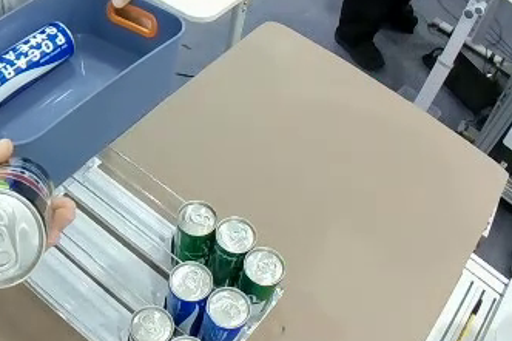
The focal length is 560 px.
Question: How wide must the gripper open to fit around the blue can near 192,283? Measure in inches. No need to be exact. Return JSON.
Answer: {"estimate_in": 2}

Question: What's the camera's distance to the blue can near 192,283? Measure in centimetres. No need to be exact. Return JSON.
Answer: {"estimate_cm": 64}

